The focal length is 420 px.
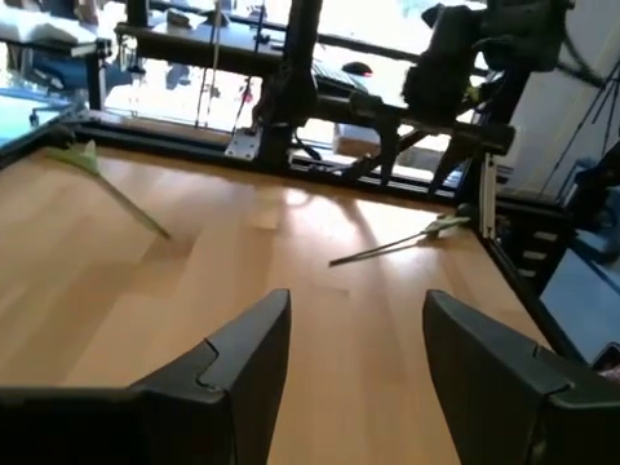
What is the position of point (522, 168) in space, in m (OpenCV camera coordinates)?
(1.836, -0.552, 3.558)

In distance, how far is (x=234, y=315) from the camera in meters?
0.419

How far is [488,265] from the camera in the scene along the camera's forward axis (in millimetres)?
614

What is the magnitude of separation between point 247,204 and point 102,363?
33.6cm

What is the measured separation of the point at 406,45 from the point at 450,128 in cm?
306.6

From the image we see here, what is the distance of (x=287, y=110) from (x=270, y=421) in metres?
0.662

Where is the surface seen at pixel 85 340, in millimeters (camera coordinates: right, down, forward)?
(-192, 92, 359)

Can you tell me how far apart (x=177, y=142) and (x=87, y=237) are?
31.2cm

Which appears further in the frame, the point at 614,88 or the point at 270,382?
the point at 614,88

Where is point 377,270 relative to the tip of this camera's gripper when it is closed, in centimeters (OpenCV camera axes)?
(7.5, 3.0, 43.4)

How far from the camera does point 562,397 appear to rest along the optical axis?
5.6 centimetres

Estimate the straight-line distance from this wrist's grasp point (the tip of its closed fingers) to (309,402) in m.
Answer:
0.266

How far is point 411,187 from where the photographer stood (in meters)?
0.780

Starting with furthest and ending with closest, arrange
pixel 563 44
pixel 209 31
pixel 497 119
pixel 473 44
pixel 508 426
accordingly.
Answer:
pixel 209 31
pixel 497 119
pixel 473 44
pixel 563 44
pixel 508 426

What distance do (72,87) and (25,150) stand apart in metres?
2.284

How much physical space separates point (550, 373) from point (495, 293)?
0.532m

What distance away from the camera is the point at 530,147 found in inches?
136.67

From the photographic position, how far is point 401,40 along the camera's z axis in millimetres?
3159

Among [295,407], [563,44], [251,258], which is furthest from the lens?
[251,258]

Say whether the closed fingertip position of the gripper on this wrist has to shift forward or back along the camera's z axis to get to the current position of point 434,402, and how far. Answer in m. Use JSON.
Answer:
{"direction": "forward", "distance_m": 0.259}

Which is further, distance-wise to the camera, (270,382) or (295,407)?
(295,407)

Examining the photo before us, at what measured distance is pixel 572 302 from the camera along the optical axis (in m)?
2.513

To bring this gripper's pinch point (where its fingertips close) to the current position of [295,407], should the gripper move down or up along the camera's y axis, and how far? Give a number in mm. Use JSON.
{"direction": "down", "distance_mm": 122}

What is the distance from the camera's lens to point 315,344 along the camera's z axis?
1.330 feet

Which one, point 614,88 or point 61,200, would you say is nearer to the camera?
point 61,200

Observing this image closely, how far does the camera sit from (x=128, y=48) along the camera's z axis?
1025mm

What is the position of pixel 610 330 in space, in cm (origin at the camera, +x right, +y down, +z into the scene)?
(171.6, 55.8, 232.0)
